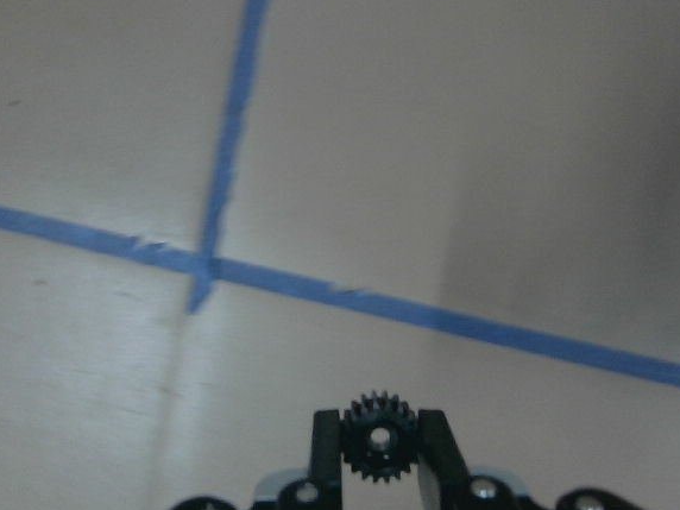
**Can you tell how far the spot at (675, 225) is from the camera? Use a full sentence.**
The distance from the camera to the spot at (675, 225) is 227 millimeters.

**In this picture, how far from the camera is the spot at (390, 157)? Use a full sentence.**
The camera depth at the spot at (390, 157) is 228 millimeters.

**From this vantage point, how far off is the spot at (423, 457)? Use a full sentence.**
Along the camera's viewing axis, the spot at (423, 457) is 131 millimeters out.

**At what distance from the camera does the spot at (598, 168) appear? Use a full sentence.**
Seen from the camera, the spot at (598, 168) lies at a depth of 226 millimeters.

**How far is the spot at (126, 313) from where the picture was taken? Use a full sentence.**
The camera is separated from the spot at (126, 313) by 238 millimeters.

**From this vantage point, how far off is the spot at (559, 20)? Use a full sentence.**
From the lens, the spot at (559, 20) is about 221 millimeters away.

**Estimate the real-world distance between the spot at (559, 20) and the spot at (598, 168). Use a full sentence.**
The actual distance between the spot at (559, 20) and the spot at (598, 168) is close to 61 millimeters.

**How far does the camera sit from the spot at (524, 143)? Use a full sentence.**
The spot at (524, 143) has a depth from the camera of 226 millimeters.

